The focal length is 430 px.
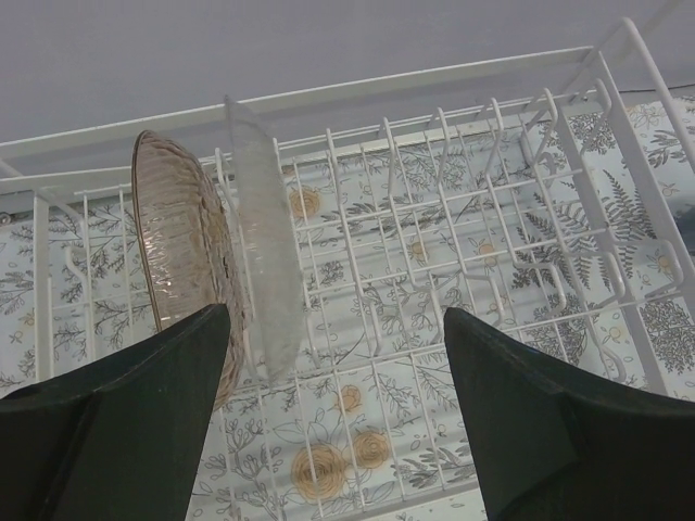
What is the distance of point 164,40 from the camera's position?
256 millimetres

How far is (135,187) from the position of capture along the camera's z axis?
159 mm

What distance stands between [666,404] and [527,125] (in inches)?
14.79

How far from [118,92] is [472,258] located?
29.0 centimetres

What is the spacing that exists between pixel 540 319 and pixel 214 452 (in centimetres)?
27.4

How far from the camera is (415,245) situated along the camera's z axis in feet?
1.170

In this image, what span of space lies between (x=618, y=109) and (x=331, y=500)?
331mm

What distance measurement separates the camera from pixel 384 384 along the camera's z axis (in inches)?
12.87

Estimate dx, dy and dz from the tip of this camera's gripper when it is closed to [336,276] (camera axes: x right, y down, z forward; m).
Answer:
(-0.001, -0.008, 0.198)

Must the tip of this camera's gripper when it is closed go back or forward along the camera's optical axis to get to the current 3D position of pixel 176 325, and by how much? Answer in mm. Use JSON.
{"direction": "back", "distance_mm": 28}

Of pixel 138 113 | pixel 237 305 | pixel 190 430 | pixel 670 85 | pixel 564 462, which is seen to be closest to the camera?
pixel 564 462

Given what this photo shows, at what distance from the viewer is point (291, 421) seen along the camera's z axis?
0.318 metres

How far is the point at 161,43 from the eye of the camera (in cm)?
25.7

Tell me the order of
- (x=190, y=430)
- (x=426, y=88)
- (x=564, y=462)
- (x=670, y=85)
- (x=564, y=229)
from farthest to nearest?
(x=670, y=85), (x=564, y=229), (x=426, y=88), (x=190, y=430), (x=564, y=462)

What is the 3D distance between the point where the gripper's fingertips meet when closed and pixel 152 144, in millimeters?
108

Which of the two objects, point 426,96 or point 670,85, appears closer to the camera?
point 426,96

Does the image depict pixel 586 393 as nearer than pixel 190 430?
Yes

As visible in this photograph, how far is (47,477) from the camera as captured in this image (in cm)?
6.0

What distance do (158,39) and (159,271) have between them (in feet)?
0.564

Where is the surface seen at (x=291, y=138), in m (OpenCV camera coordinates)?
(-0.040, -0.107, 0.363)

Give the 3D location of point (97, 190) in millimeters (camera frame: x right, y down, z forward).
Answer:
(-178, -54, 311)

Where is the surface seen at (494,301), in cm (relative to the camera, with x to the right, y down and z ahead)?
(12.7, 3.0, 34.7)

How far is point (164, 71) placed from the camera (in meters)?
0.279

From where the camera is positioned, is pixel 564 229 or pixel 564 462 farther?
pixel 564 229

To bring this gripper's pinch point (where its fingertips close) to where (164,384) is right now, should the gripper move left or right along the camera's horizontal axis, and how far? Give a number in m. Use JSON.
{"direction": "left", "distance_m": 0.039}

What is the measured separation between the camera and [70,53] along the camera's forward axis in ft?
0.820

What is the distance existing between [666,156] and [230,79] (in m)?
0.389
